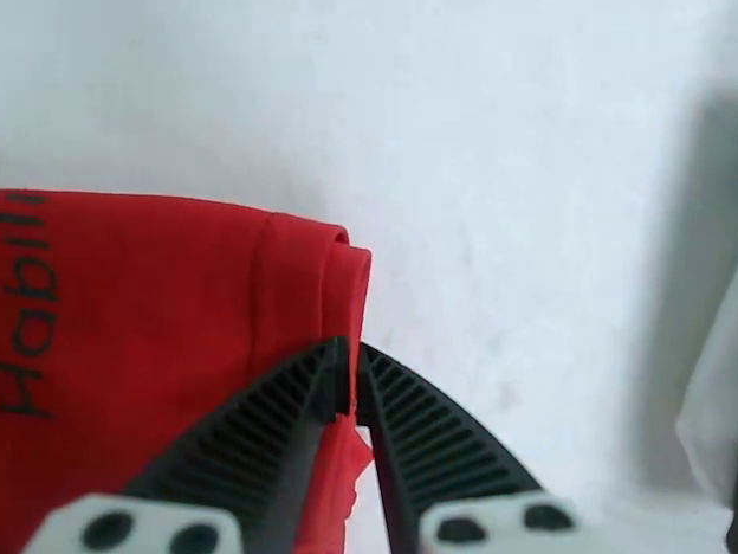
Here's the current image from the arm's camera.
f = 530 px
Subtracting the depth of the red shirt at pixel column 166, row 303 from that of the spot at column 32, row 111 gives 2.3 centimeters.
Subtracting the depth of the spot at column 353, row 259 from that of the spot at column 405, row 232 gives 2.4 centimeters.
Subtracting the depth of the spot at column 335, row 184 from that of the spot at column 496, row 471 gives -7.4 centimeters.
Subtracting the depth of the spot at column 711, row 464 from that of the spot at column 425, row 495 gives -6.2 centimeters.
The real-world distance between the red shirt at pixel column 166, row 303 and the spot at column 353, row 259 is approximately 5.0 centimeters.
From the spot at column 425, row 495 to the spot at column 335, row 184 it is 10.2 centimeters.
